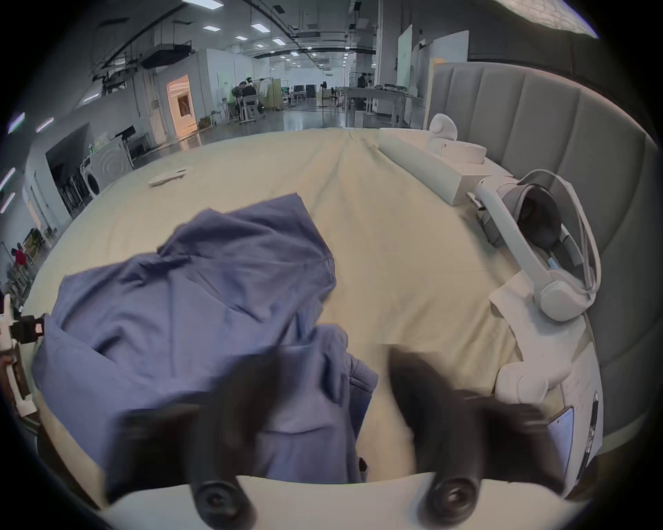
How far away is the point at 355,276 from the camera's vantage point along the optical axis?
17.9cm

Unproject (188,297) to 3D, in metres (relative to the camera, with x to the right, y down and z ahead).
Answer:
(-0.133, 0.030, 0.151)

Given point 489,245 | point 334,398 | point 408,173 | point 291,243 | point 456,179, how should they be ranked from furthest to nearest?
point 408,173, point 456,179, point 489,245, point 291,243, point 334,398

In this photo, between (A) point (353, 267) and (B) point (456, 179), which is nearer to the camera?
(A) point (353, 267)

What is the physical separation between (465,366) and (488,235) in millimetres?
206

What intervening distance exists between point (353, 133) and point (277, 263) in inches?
23.99

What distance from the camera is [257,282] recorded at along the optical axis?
0.159 metres

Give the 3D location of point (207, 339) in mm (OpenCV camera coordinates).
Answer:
(-97, 58, 127)

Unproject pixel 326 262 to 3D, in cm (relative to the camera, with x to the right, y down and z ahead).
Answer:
(-0.4, -0.3, 18.5)

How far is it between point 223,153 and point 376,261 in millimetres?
565

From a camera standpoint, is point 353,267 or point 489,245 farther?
point 489,245

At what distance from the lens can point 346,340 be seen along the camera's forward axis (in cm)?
13.5

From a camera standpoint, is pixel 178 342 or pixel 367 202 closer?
pixel 178 342

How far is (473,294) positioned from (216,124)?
7.030 metres

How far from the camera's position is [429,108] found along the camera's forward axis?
1.822ft

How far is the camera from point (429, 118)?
1.904ft

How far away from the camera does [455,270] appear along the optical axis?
0.184 meters

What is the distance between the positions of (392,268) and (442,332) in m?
0.076

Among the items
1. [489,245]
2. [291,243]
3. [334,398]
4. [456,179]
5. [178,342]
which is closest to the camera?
[334,398]

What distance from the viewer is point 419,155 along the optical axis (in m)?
0.307

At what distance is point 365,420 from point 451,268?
0.167 meters

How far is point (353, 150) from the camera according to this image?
419 mm

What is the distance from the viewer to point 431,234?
0.221 meters
